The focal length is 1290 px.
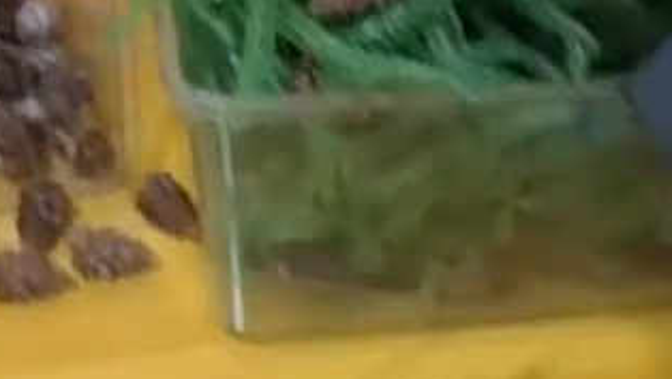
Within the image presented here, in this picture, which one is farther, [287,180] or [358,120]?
[287,180]

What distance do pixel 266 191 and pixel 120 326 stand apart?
93mm

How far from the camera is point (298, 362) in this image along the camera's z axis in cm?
54.3

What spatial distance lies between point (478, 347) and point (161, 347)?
0.13 meters

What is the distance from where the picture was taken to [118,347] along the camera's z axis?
53.8 centimetres

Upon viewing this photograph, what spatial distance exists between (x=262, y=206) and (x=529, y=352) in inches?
5.22

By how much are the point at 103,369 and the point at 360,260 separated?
0.371ft

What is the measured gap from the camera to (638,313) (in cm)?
55.0

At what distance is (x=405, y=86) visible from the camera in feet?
1.43

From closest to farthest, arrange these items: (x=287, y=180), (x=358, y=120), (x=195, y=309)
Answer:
1. (x=358, y=120)
2. (x=287, y=180)
3. (x=195, y=309)

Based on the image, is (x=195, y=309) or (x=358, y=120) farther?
(x=195, y=309)

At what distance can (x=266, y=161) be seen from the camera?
507 mm

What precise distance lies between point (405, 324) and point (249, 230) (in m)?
0.09

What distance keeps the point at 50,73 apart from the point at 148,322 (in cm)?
14.5

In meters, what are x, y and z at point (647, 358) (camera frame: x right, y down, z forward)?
(0.128, 0.070, 0.533)

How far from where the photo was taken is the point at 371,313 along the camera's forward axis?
0.56m

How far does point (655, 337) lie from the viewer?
1.781 feet

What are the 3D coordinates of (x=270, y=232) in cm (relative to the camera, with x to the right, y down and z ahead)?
(-2.6, 1.7, 50.9)

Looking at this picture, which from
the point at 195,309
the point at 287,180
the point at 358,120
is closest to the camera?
the point at 358,120

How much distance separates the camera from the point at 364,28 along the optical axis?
461 millimetres

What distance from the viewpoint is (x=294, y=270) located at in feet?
1.70

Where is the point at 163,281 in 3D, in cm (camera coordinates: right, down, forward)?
(-7.5, 4.0, 56.7)
